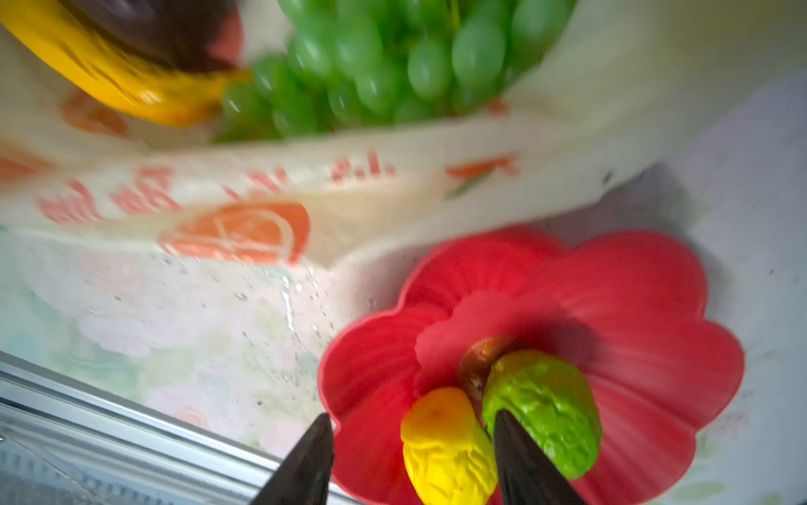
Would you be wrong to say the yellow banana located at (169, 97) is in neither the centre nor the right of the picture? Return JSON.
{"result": "no"}
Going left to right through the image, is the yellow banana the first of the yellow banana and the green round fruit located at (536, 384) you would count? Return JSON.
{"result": "yes"}
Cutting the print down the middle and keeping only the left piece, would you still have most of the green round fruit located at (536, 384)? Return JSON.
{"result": "no"}
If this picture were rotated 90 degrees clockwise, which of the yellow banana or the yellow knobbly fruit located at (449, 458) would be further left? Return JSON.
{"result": "the yellow knobbly fruit"}
